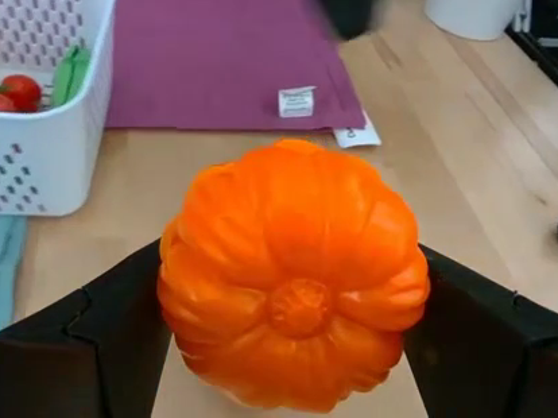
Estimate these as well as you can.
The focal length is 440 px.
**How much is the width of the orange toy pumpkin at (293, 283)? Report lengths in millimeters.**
Approximately 48 mm.

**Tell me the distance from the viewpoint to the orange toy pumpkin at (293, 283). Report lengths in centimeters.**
That's 7.9 cm.

